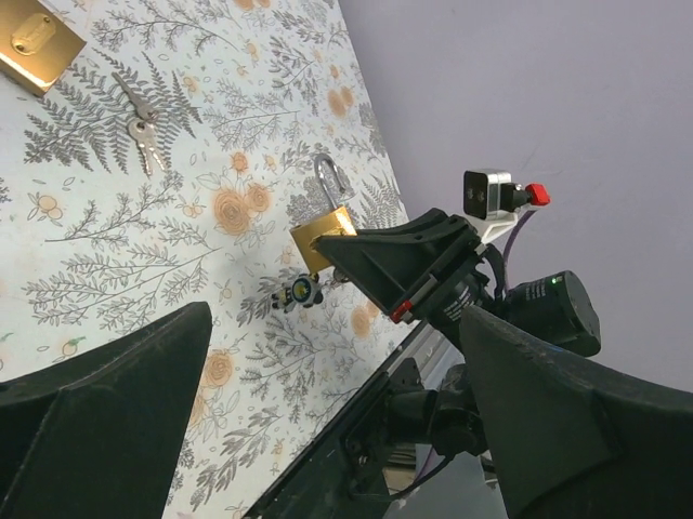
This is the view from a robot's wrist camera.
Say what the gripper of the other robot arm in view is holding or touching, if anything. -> The other arm's gripper is holding a gold-coloured padlock.
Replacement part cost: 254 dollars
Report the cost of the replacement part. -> The replacement part costs 254 dollars.
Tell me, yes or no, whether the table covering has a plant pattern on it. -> Yes, it does.
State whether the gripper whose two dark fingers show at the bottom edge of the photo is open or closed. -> It is open.
Along the gripper's pointing direction, would the key at (300, 292) lie beyond a 12 in advance? -> No.
For alignment with the key at (300, 292), is a left correction of the hand required? -> Yes.
